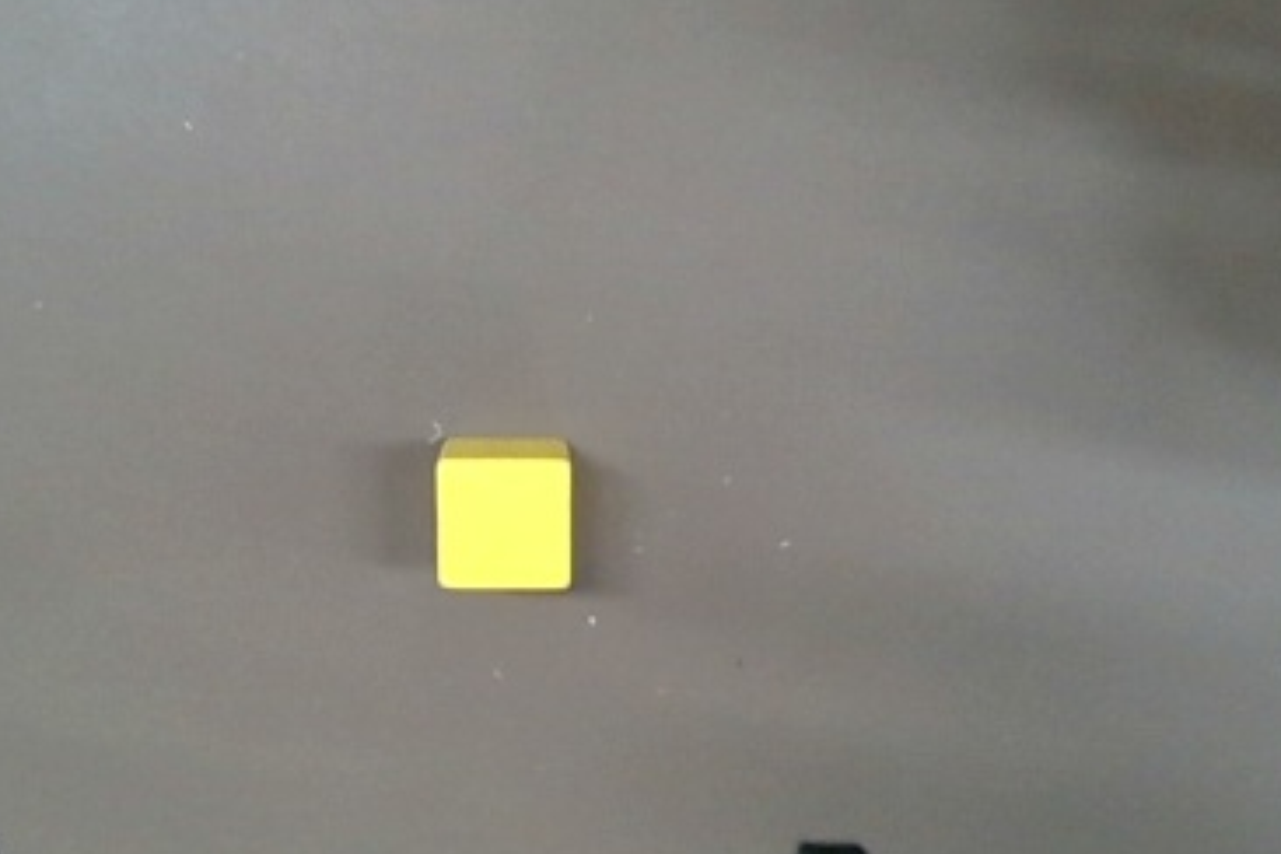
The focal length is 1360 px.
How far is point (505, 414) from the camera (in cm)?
54.6
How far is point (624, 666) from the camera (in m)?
0.557
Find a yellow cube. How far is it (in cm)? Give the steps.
Position in the image: (502, 484)
Edge pixels: (505, 439), (505, 589)
Span in pixels = 589 − 439 = 150 px
Physical span ≈ 5.6 cm
Depth = focal length × physical span / span in pixels = 1360 × 5.6 / 150 = 50.8 cm
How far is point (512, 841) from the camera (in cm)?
56.9
